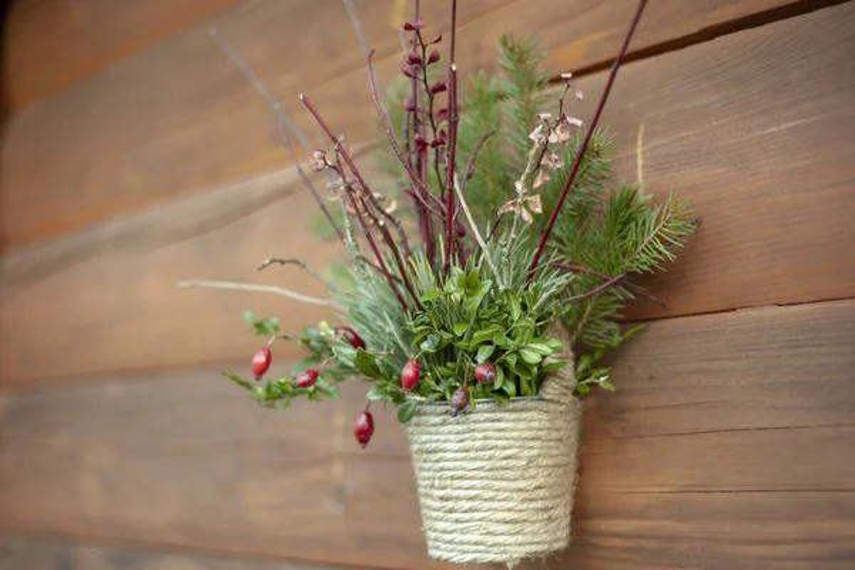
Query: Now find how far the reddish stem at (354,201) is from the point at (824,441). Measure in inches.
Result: 13 inches
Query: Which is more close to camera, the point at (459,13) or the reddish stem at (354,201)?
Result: The reddish stem at (354,201)
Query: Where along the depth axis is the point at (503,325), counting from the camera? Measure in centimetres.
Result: 81 centimetres
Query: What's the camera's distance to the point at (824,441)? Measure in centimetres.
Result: 81 centimetres
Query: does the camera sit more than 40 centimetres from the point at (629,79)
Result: Yes
